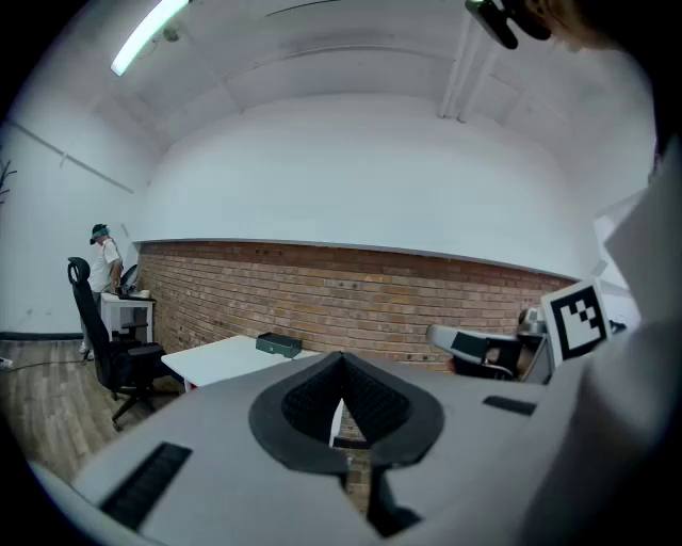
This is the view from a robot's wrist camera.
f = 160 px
<question>What's the z-distance of point (457, 275) from the camera? [centimetres]</question>
<answer>roughly 93.7cm</answer>
<question>If you stretched a string from point (262, 324) straight to point (301, 127), how long would it be? [centimetres]</question>
<answer>roughly 164.5cm</answer>
<question>Next, the distance between point (309, 255) and point (249, 212). [centimetres]</question>
<answer>roughly 53.6cm</answer>
<question>Roughly how far is point (279, 343) from point (457, 275) in the actual scene? [centimetres]</question>
<answer>roughly 120.4cm</answer>
<question>how far away is point (301, 127) from the camera in this shot
[centimetres]</question>
<answer>roughly 109.9cm</answer>
<question>Camera distance of point (262, 324)? [centimetres]</question>
<answer>roughly 103.7cm</answer>
<question>Please determine whether point (279, 343) is closer to the camera than point (309, 255). (Y/N)</question>
<answer>Y</answer>
